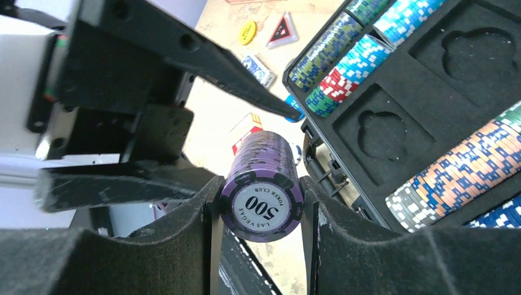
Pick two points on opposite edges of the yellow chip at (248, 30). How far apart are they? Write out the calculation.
Real size ≈ 5.0 cm
Endpoints: (240, 43), (254, 22)
Size in the image = sqrt((254 - 240)^2 + (43 - 22)^2) = 25 px
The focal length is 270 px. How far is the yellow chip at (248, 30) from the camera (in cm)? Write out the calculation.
Depth = focal length * real size / size in the image = 270 * 5.0 / 25 = 54.0 cm
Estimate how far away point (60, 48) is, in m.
0.119
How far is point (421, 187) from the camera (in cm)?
22.0
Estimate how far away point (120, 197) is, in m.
0.150
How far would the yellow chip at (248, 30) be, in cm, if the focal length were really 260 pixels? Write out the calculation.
Depth = focal length * real size / size in the image = 260 * 5.0 / 25 = 52.0 cm
